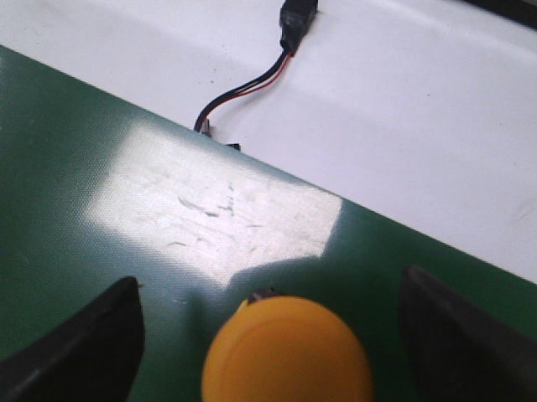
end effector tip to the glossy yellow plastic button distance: 1.8 centimetres
